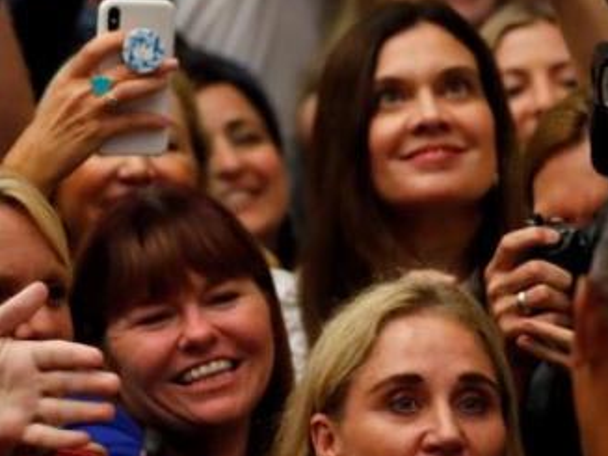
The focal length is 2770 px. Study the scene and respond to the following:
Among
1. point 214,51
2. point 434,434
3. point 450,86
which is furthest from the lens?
point 214,51

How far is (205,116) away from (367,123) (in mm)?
557

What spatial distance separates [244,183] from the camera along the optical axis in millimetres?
5006

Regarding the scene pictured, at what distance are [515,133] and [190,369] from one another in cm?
95

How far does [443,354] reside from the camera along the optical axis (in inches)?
143

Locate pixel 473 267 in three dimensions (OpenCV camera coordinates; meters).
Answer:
(0.27, 0.06, 4.43)

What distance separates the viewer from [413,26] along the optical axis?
462cm

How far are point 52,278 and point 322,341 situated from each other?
38cm

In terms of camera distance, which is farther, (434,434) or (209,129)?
(209,129)

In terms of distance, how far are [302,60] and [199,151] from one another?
128 cm

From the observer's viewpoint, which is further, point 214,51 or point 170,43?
point 214,51

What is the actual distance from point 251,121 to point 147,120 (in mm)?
1056

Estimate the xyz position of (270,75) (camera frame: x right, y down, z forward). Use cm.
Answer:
(-7, -33, 601)

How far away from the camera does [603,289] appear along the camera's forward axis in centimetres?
234

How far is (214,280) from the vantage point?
3.94 meters

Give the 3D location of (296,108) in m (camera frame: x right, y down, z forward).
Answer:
(-0.02, -0.24, 5.55)

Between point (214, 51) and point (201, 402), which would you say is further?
point (214, 51)

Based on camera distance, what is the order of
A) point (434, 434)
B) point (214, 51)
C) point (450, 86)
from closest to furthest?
point (434, 434), point (450, 86), point (214, 51)

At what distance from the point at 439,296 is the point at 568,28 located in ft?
2.06

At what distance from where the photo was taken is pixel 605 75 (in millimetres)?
3049

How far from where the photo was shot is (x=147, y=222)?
396cm

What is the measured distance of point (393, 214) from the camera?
449cm

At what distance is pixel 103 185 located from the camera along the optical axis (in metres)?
4.39
